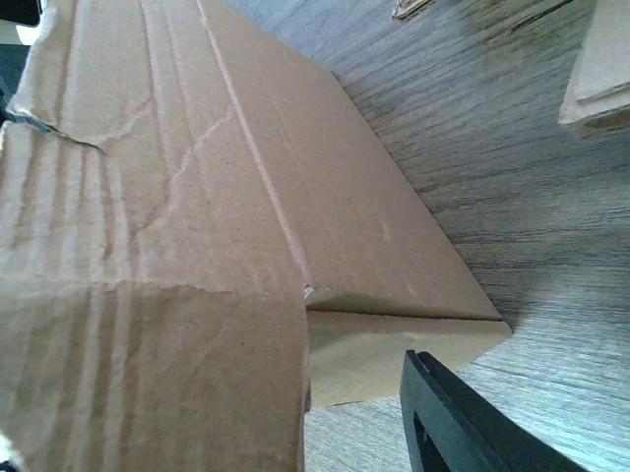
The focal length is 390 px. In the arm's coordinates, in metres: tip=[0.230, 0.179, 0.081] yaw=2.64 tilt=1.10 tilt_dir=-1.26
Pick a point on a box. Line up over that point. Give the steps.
Box: pixel (209, 196)
Spot straight below the gripper: (348, 372)
Gap right in the picture ~ 0.004 m
Gap up in the picture ~ 0.040 m
Picture right, in the arm's axes = (cos(yaw), sin(yaw)) = (cos(2.64), sin(2.64)) = (-0.877, 0.481)
Picture up, in the arm's axes = (-sin(yaw), cos(yaw)) = (-0.481, -0.877)
Move = gap right * picture right + gap up * picture up = 0.004 * (-0.877, 0.481) + 0.040 * (-0.481, -0.877) = (-0.023, -0.033) m
Target = tip + move = (0.230, 0.179) + (-0.023, -0.033) = (0.207, 0.146) m
Distance to move = sqrt((-0.023)**2 + (-0.033)**2) = 0.040 m
Lined up already (within 0.02 m)? 0.040 >= 0.02, so no
